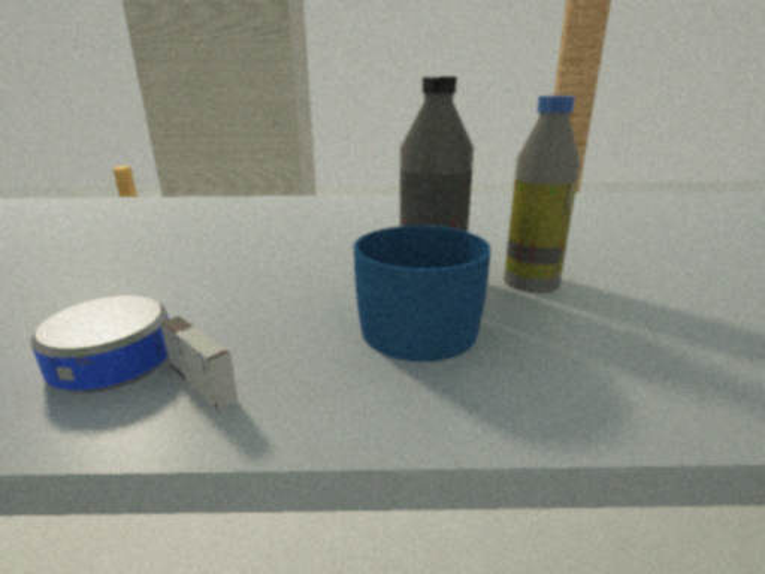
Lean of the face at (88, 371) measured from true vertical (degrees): 0°
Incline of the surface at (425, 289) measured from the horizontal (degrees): 89°
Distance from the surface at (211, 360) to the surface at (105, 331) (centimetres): 9.5 cm
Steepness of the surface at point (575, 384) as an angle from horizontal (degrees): 0°
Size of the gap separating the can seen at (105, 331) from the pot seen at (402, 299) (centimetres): 14.1 cm
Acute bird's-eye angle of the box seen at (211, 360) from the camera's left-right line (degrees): 44°
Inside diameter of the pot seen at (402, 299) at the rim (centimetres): 9.8 cm
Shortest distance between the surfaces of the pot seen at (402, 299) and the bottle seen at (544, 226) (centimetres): 7.7 cm
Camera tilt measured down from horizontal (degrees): 24°
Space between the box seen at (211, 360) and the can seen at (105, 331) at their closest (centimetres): 0.6 cm
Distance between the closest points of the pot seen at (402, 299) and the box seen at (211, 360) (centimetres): 10.2 cm
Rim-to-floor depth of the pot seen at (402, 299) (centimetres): 6.7 cm
